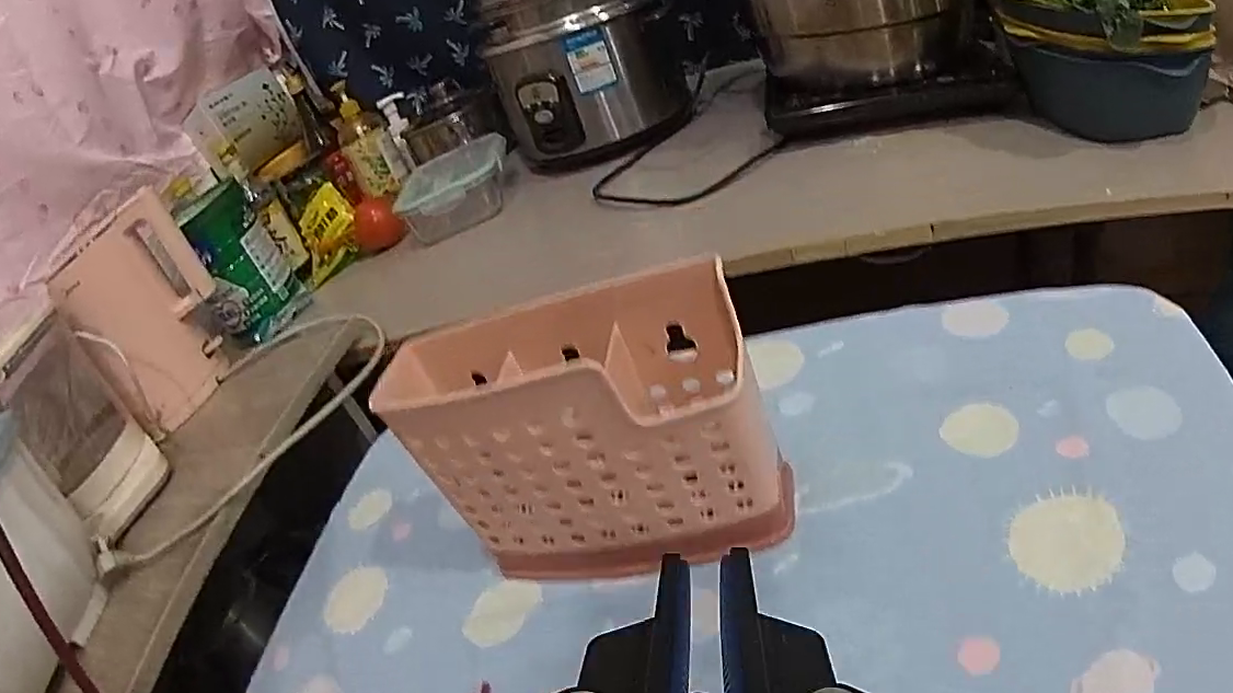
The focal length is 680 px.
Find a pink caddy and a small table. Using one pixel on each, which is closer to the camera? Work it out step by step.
Pink caddy: at (583, 428), depth ≈ 30.3 cm
Small table: at (1086, 439), depth ≈ 34.1 cm
Compare the depths: 30.3 < 34.1
Answer: pink caddy
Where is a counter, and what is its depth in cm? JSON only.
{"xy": [922, 198], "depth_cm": 53.5}
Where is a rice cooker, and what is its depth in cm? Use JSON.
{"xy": [583, 67], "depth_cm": 71.7}
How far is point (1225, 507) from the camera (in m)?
0.276
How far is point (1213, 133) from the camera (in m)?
0.511
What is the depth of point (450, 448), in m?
0.323
